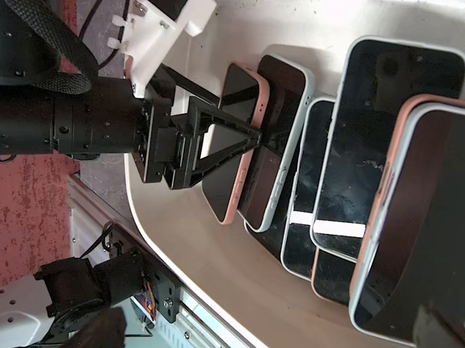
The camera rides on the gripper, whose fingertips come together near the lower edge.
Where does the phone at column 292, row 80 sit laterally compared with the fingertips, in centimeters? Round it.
2 centimeters right or so.
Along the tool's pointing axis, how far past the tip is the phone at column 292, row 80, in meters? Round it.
Still 0.20 meters.
